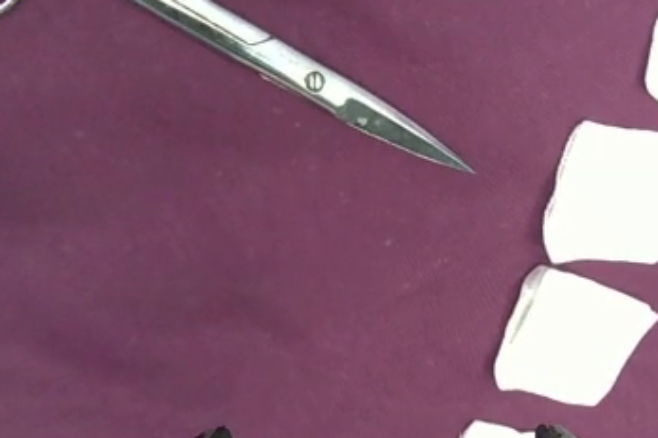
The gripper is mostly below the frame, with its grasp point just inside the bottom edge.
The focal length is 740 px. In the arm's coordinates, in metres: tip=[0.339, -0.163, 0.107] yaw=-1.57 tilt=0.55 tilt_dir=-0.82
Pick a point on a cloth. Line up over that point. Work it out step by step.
Cloth: at (97, 246)
Where the gripper would land: (271, 267)
Gap right in the image: about -0.046 m
Gap up in the image: about 0.014 m
Image right, in the arm's axes = (cos(yaw), sin(yaw)) = (cos(-1.57), sin(-1.57)) = (0.001, -1.000)
Image up, in the arm's axes = (-sin(yaw), cos(yaw)) = (1.000, 0.001)
Move = gap right * image right + gap up * image up = -0.046 * (0.001, -1.000) + 0.014 * (1.000, 0.001) = (0.014, 0.046) m
Target = tip + move = (0.339, -0.163) + (0.014, 0.046) = (0.353, -0.117) m
Distance to move = sqrt(0.014^2 + 0.046^2) = 0.048 m
Already lined up (within 0.02 m)? 0.048 >= 0.02, so no
